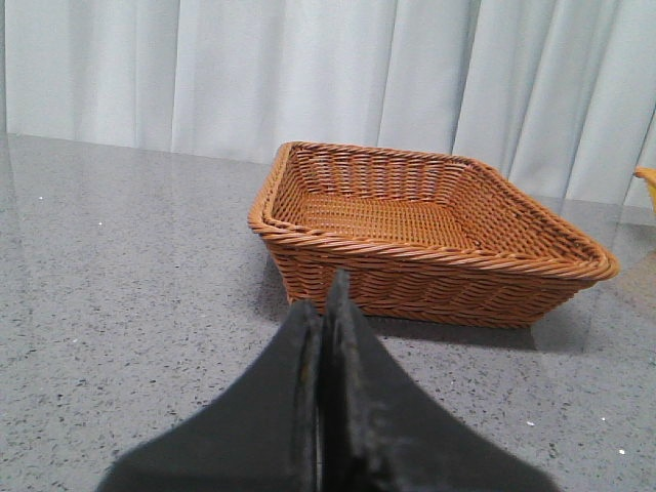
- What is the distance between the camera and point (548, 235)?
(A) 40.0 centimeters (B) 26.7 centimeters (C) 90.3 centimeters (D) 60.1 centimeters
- A
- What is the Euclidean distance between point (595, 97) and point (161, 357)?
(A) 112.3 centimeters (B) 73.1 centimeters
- B
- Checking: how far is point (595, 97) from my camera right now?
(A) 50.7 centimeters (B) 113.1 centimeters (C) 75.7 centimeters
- C
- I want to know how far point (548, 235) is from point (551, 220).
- 1.2 centimeters
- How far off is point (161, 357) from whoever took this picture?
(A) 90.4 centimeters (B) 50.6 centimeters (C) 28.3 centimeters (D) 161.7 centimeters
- C
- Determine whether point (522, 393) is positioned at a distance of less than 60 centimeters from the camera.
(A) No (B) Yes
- B
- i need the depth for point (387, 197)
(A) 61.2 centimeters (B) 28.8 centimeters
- A
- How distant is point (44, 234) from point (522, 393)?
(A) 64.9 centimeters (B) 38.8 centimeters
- B
